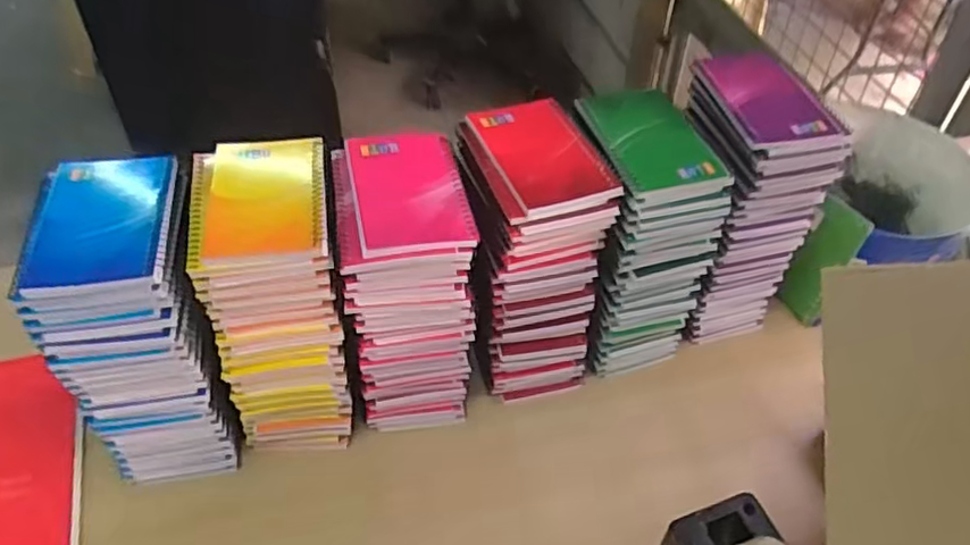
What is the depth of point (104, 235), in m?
0.493
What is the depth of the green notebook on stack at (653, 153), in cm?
59.8
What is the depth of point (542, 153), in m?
0.571
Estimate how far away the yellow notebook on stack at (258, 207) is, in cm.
52.4
